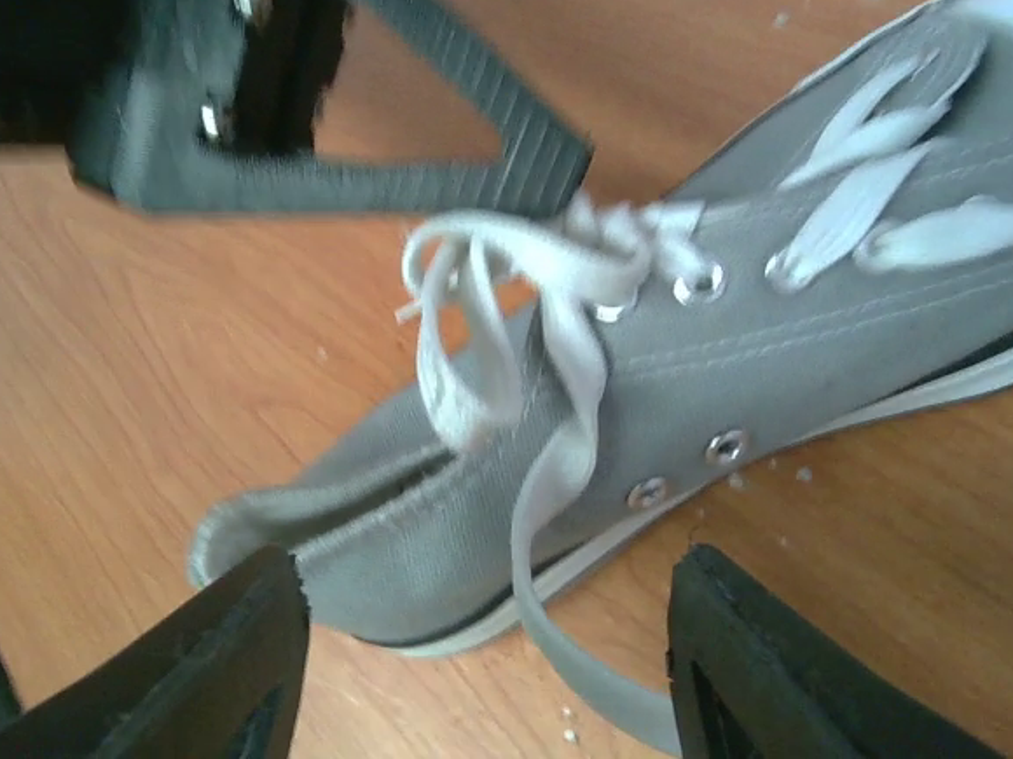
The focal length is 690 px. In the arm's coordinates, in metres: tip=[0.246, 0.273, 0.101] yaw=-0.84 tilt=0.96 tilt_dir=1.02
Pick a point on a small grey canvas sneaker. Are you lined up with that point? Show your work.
Small grey canvas sneaker: pixel (835, 278)
Going straight down, the gripper lands at: (618, 620)
Gap right in the image: about 0.056 m
Gap up in the image: about 0.053 m
Image right, in the arm's axes = (cos(yaw), sin(yaw)) = (cos(-0.84), sin(-0.84)) = (0.667, -0.745)
Image up, in the arm's axes = (-sin(yaw), cos(yaw)) = (0.745, 0.667)
Move = gap right * image right + gap up * image up = 0.056 * (0.667, -0.745) + 0.053 * (0.745, 0.667) = (0.077, -0.006) m
Goal = tip + move = (0.246, 0.273) + (0.077, -0.006) = (0.323, 0.267) m
Length of the move = sqrt(0.077^2 + (-0.006)^2) = 0.077 m
Lined up (within 0.02 m)? 0.077 >= 0.02, so no
